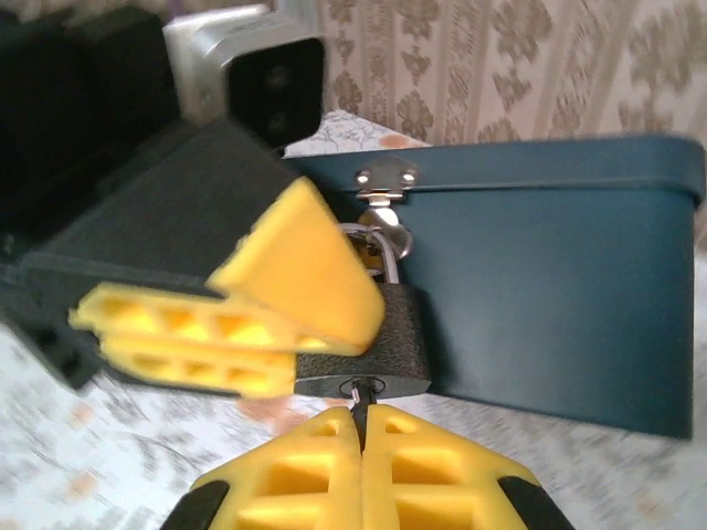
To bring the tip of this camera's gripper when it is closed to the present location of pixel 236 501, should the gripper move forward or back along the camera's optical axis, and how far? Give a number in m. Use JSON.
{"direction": "back", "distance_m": 0.035}

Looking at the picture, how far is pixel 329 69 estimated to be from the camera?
698 mm

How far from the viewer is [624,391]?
0.100 m

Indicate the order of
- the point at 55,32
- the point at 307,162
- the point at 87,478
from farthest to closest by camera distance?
the point at 87,478 → the point at 307,162 → the point at 55,32

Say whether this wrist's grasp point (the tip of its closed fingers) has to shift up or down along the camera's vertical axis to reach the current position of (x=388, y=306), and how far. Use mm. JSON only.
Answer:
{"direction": "up", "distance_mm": 25}

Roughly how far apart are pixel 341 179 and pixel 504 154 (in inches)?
2.05

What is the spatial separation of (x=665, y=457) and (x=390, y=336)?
10.89 inches

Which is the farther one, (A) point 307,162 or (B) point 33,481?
(B) point 33,481

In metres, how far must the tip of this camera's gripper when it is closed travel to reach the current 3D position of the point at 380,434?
0.017

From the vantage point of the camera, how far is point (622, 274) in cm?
10.5

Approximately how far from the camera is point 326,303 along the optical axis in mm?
94

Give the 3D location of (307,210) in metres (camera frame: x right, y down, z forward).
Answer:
(-0.011, -0.012, 0.096)

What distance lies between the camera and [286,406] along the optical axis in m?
0.320

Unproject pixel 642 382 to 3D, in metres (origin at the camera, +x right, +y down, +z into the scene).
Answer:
(0.067, 0.027, 0.099)

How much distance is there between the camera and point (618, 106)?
41.5cm

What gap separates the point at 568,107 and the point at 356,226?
0.420m

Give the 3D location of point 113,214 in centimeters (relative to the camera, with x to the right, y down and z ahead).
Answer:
(-4.9, -1.0, 8.6)

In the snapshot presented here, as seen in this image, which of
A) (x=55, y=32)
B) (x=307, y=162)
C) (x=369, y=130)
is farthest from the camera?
(x=369, y=130)

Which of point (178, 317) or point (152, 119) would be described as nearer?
point (178, 317)

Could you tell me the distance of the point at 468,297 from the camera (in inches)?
4.67

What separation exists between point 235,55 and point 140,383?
0.100 meters

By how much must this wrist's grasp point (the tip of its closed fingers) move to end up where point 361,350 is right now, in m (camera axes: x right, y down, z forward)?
(0.000, -0.016, 0.006)

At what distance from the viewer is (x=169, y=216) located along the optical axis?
8.8 centimetres

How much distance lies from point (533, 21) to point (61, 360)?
49.3cm

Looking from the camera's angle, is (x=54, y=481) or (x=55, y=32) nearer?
(x=55, y=32)

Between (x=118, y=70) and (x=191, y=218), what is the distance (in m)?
0.044

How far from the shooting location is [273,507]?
0.059m
